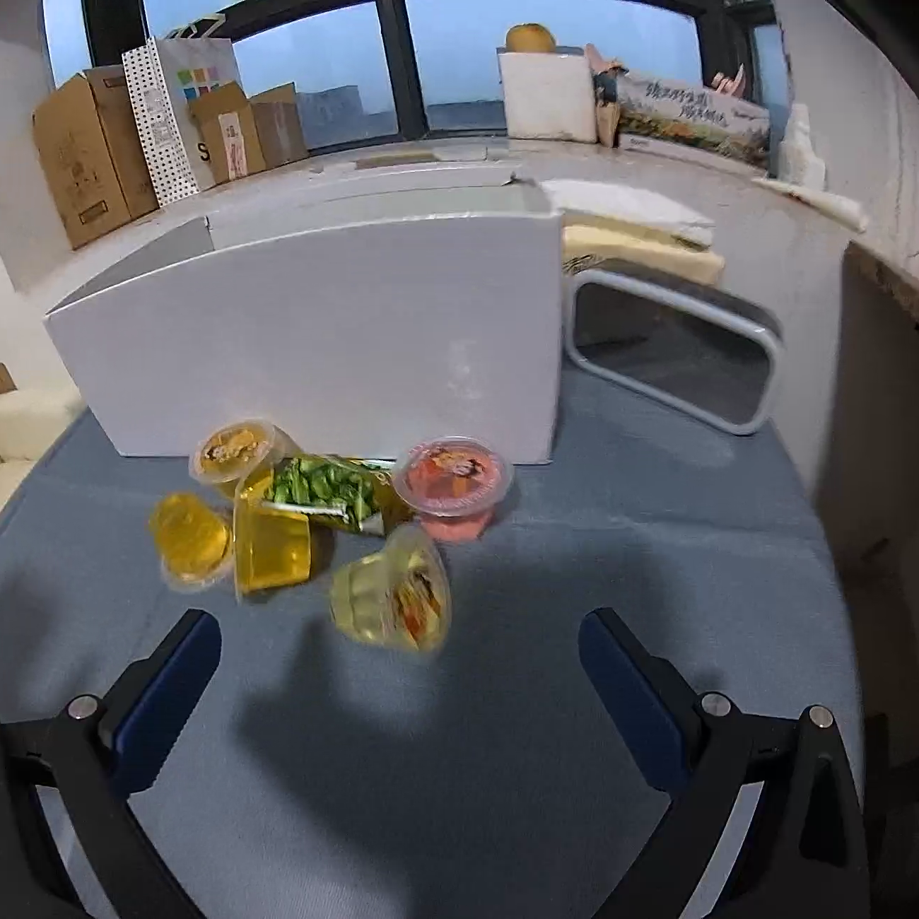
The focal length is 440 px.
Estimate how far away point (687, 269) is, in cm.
21.8
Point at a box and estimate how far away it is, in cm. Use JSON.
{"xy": [227, 132], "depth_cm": 57.8}
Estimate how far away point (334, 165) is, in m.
0.380
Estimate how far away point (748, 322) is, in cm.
15.5
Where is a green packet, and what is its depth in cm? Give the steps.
Pixel: (338, 493)
Endpoints: (335, 527), (342, 458)
Size in pixels = √((342 − 335)² + (527 − 458)²) = 69 px
True size ≈ 2.8 cm
Distance = focal length × true size ÷ size in pixels = 440 × 2.8 ÷ 69 = 17.9 cm
